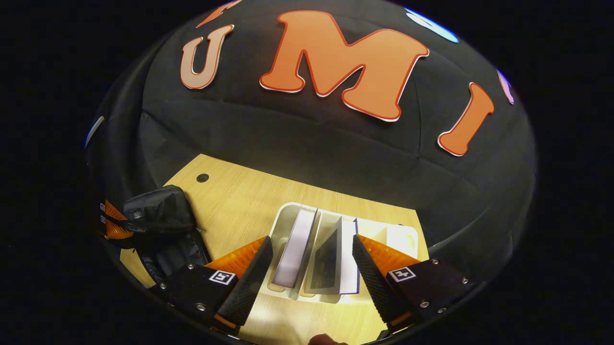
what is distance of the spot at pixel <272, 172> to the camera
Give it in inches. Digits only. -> 24.0
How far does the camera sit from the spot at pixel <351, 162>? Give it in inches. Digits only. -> 19.4
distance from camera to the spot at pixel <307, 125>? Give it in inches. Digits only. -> 16.8
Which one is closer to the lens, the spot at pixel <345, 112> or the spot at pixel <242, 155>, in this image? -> spot at pixel <345, 112>
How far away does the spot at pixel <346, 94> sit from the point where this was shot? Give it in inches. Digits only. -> 13.1
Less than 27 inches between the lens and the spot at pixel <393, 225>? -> Yes
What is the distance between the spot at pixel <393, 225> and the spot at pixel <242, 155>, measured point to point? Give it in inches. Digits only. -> 22.9
